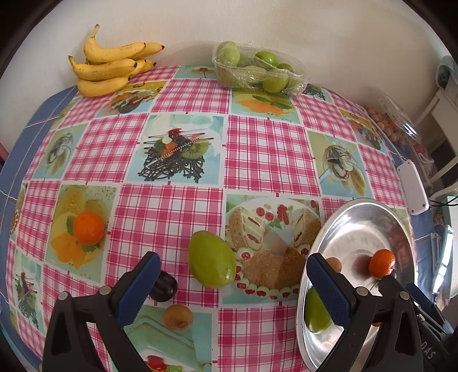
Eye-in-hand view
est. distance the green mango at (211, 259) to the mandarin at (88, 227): 0.13 m
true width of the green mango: 0.04 m
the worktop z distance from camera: 0.18 m
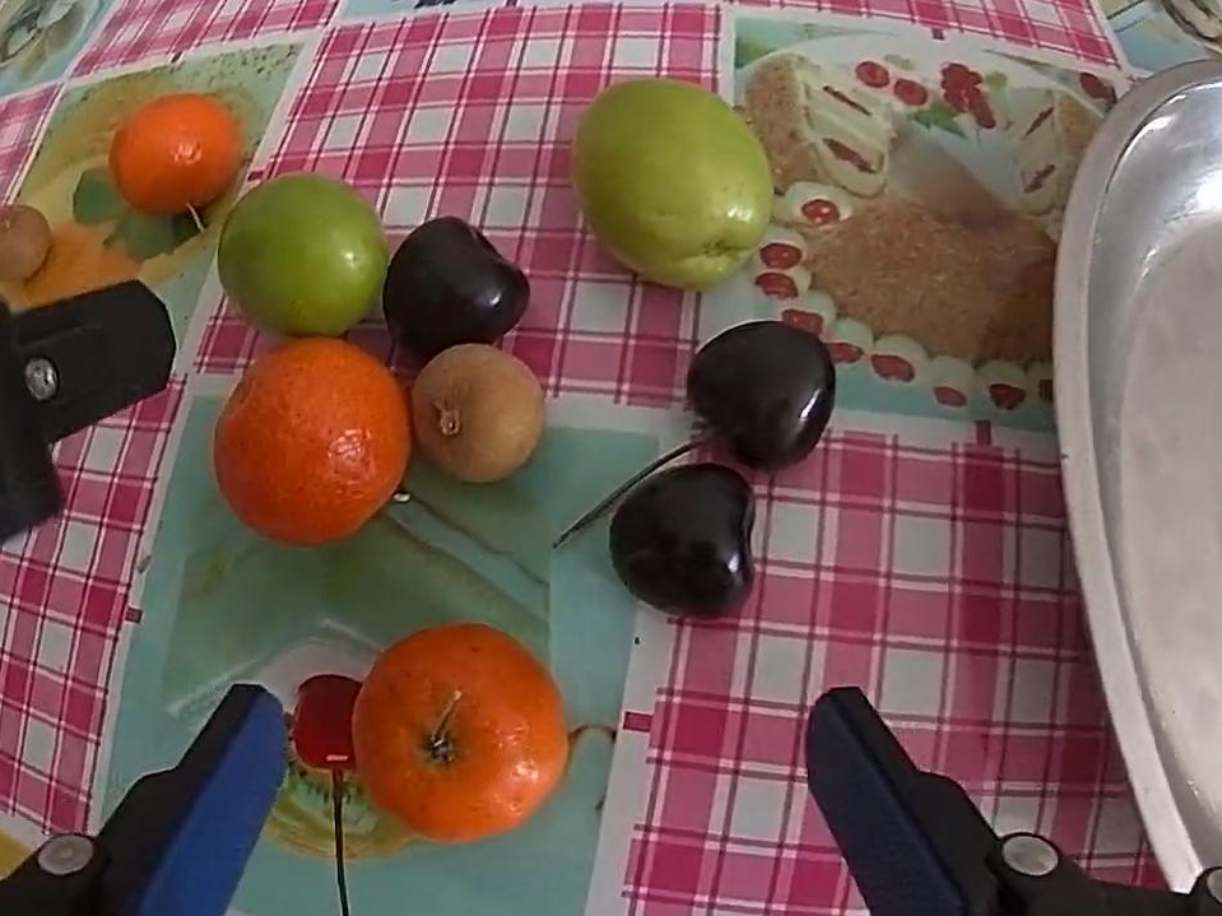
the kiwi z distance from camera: 0.14 m
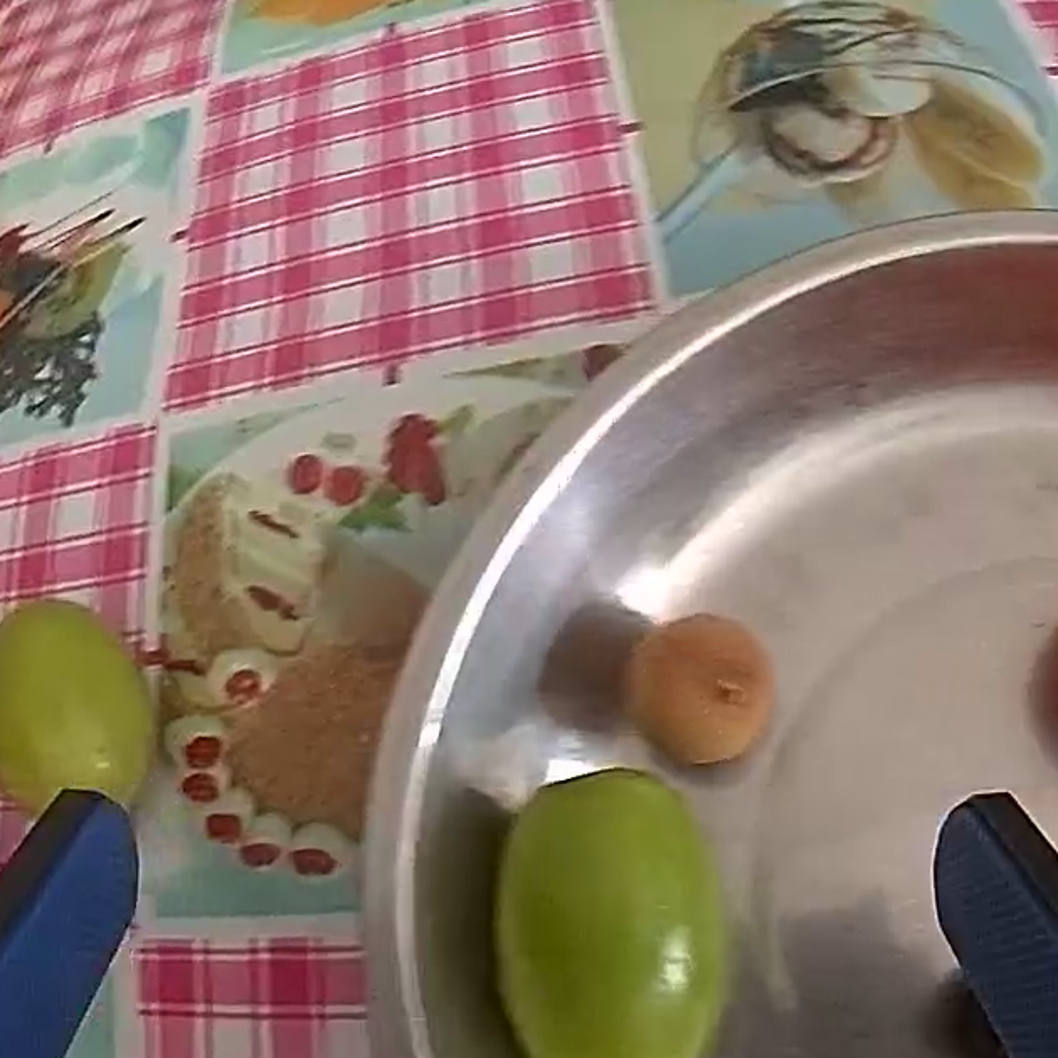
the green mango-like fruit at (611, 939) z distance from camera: 0.14 m
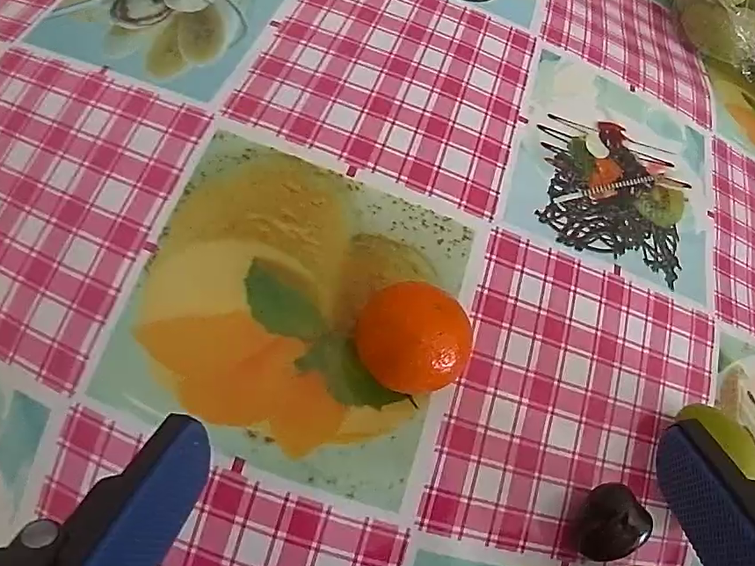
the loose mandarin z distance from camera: 0.16 m
